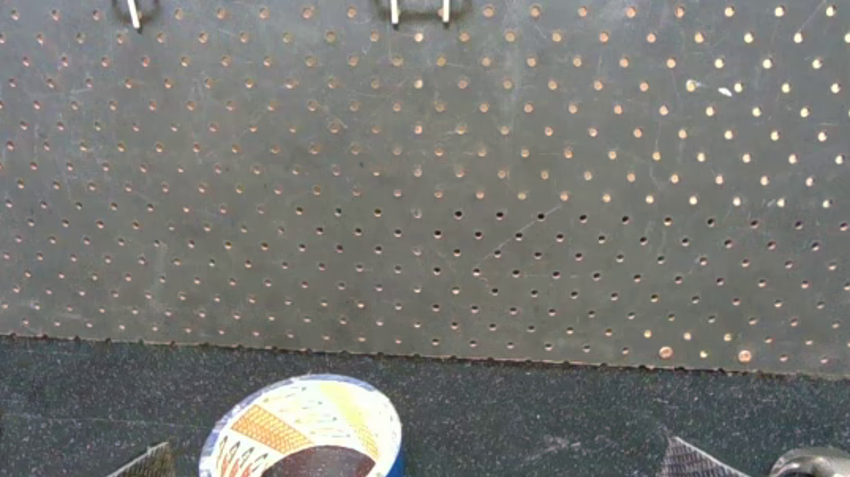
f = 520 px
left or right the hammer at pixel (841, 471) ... right
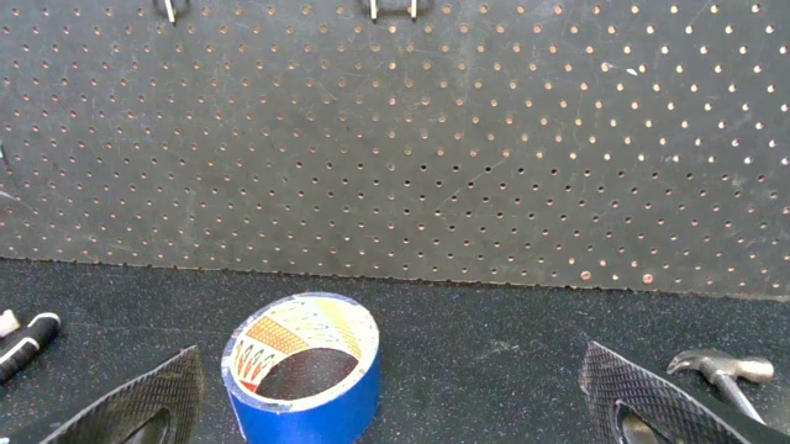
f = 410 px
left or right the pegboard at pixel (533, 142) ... right
